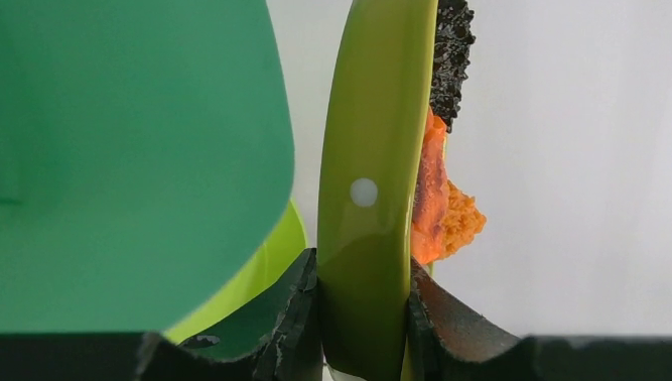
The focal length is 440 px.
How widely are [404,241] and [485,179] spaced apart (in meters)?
0.519

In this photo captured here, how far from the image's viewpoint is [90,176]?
30.6 centimetres

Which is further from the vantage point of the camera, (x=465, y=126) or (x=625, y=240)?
(x=625, y=240)

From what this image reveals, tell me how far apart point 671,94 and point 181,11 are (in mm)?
521

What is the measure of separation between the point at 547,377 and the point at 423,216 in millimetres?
108

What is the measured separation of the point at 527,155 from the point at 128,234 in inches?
18.58

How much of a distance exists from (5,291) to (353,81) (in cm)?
23.6

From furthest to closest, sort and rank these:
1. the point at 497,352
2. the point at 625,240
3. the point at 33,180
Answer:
the point at 625,240
the point at 33,180
the point at 497,352

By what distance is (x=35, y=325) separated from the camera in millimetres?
199

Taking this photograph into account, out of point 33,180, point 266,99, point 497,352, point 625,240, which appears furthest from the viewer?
point 625,240

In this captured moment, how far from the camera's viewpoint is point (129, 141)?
0.290 m

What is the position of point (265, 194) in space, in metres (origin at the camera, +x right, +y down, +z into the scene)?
(-0.041, 0.002, 0.263)

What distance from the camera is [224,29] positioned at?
9.56 inches

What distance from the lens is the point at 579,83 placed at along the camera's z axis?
19.17 inches

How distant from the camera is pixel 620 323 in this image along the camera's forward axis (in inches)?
26.79

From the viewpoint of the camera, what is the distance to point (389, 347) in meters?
0.101

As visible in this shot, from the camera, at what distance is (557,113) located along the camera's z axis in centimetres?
51.0

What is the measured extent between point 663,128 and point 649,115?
0.090ft

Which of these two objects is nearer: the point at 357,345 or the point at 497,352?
the point at 497,352

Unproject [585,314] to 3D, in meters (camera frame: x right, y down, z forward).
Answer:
(0.412, 0.205, 0.685)

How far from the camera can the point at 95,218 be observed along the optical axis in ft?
0.941

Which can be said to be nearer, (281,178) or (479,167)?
(281,178)

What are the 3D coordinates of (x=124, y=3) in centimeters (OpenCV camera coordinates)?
(-11.5, -10.2, 25.0)
